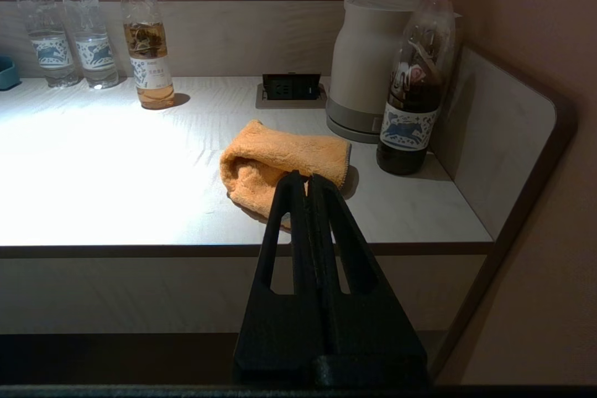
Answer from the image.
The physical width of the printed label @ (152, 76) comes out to 0.06 m.
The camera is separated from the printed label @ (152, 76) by 0.62 m.
